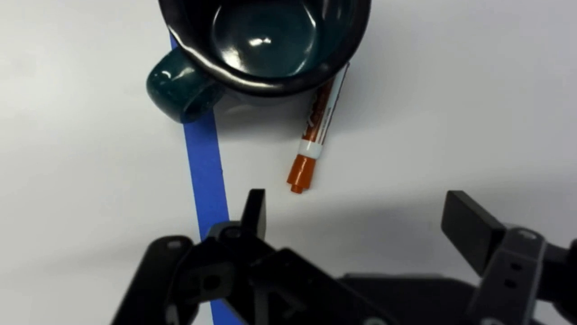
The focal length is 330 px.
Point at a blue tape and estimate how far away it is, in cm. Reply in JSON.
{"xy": [201, 136], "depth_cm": 24.9}
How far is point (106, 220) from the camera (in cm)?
24.6
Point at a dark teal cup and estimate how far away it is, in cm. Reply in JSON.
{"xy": [263, 48], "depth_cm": 23.2}
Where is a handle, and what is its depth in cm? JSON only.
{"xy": [185, 94], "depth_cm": 17.2}
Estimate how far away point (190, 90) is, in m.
0.17
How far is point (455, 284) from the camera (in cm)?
9.3
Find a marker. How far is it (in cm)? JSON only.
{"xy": [327, 93], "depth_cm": 24.4}
